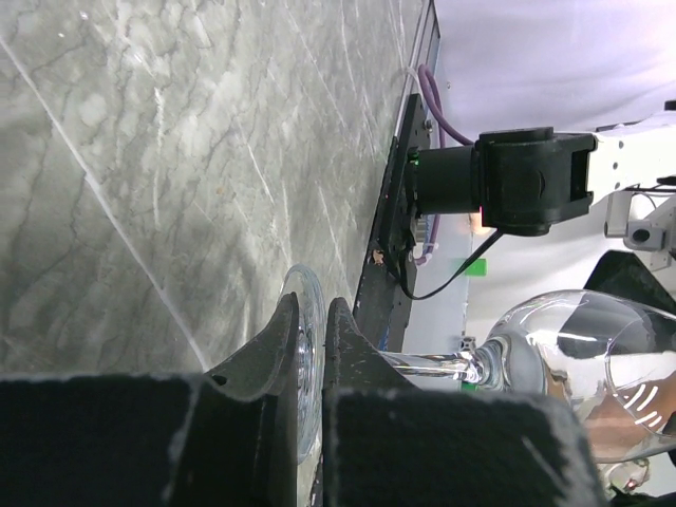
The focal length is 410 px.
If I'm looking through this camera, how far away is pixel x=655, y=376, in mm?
Approx. 160 millimeters.
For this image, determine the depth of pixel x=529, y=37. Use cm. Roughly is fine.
Approx. 55 centimeters.
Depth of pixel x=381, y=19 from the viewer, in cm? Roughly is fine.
Approx. 35 centimeters.
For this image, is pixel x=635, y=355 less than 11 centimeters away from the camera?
No.
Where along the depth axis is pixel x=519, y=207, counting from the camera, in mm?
Approx. 328 millimeters.
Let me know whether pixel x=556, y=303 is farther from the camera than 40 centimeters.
No.
